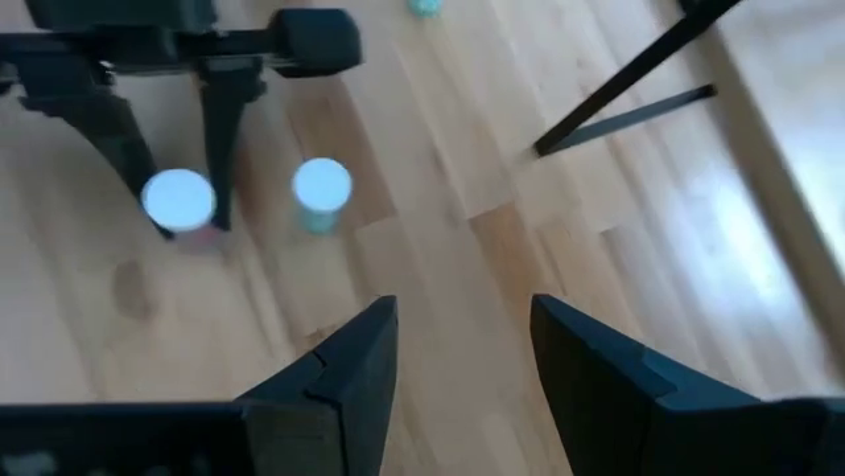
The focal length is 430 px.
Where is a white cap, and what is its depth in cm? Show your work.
Location: (177, 196)
Edge pixels: (178, 169), (178, 232)
Span in pixels = 232 - 169 = 63 px
Physical span: about 2.7 cm
Distance from the camera = focal length * physical span / span in pixels = 430 * 2.7 / 63 = 18.4 cm
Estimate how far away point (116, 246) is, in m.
0.228
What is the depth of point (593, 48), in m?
0.348
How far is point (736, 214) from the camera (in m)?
0.354
